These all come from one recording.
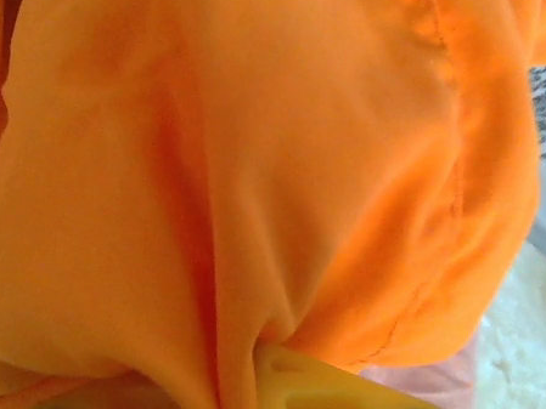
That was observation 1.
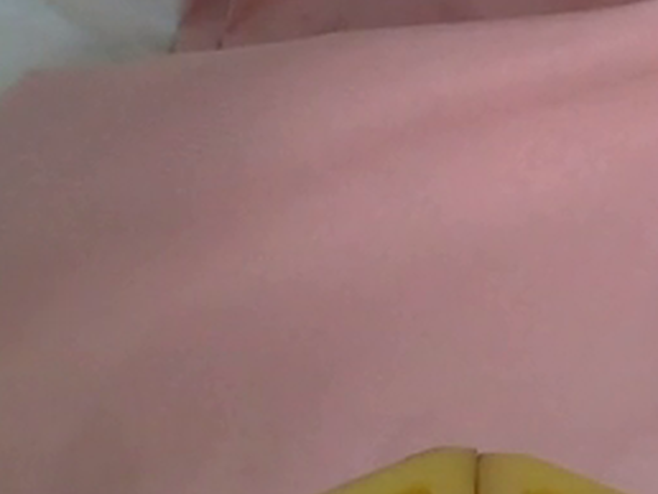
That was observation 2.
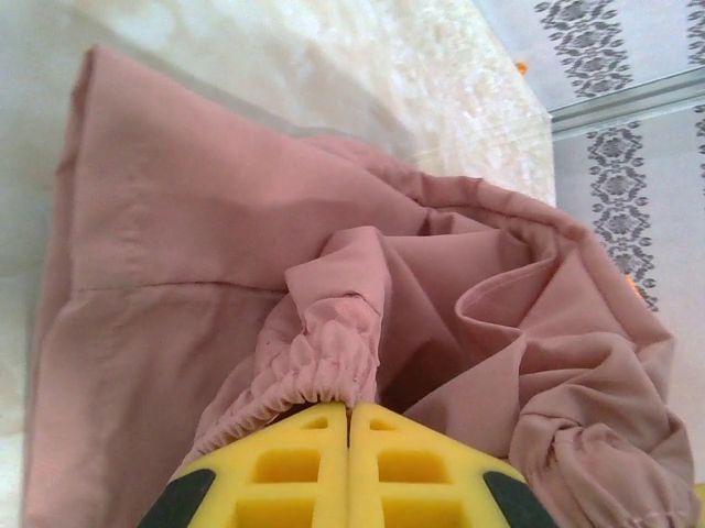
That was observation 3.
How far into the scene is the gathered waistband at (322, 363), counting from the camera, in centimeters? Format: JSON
{"estimate_cm": 9.0}
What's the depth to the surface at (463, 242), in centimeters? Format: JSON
{"estimate_cm": 20.7}
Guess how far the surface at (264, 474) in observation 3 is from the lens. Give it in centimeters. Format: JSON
{"estimate_cm": 7.1}
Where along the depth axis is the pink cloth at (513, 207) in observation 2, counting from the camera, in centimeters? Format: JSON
{"estimate_cm": 22.4}
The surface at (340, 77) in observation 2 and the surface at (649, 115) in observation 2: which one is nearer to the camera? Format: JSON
{"estimate": "surface at (340, 77) in observation 2"}
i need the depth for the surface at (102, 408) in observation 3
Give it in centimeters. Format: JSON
{"estimate_cm": 12.6}
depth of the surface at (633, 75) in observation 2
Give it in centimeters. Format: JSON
{"estimate_cm": 23.2}
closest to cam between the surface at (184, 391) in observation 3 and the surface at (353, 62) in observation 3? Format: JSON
{"estimate": "surface at (184, 391) in observation 3"}
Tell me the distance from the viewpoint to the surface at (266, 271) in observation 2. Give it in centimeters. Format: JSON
{"estimate_cm": 19.2}
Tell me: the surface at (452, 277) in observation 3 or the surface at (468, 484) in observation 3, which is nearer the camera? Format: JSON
{"estimate": "surface at (468, 484) in observation 3"}
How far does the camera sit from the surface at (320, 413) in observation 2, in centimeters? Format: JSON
{"estimate_cm": 19.8}
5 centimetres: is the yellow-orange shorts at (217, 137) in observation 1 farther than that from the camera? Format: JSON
{"estimate": true}
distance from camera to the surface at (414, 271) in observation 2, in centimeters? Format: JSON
{"estimate_cm": 21.0}
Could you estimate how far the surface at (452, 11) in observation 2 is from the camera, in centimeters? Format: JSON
{"estimate_cm": 24.8}
